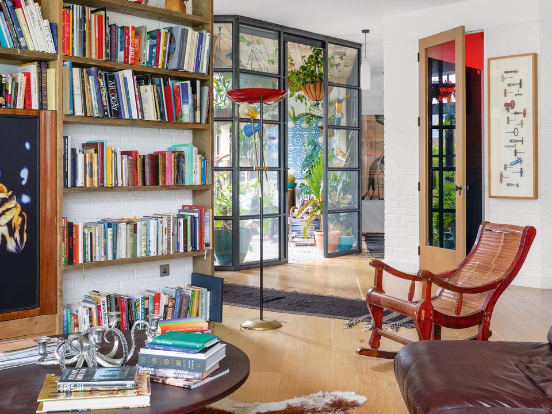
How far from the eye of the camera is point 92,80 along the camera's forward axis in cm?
357

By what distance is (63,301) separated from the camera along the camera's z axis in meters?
3.62

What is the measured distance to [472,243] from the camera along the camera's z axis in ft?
19.4

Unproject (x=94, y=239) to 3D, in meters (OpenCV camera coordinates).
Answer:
(-1.13, 0.20, 3.58)

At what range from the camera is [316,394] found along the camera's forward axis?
9.43ft

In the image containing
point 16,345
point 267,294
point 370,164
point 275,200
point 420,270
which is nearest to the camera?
point 16,345

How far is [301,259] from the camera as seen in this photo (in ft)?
24.8

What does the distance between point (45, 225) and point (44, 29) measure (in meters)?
1.14

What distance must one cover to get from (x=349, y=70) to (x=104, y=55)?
4.77 m

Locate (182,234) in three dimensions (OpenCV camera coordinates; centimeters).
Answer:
(-66, 20, 404)

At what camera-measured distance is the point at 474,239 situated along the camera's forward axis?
5.94m

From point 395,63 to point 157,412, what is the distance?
5608mm

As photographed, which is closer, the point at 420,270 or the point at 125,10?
the point at 420,270

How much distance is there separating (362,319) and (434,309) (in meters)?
1.33

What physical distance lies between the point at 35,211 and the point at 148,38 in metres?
1.38

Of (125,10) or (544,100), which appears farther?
(544,100)

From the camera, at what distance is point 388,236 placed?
21.9ft

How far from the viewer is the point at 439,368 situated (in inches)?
84.0

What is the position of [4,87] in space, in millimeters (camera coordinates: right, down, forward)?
(-1543, -682, 3289)

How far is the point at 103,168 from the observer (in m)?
3.63

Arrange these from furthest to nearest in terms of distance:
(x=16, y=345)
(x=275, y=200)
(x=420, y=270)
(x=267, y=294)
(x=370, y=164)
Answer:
(x=370, y=164), (x=275, y=200), (x=267, y=294), (x=420, y=270), (x=16, y=345)

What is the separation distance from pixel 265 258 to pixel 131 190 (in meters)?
3.41

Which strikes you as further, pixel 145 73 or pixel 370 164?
pixel 370 164
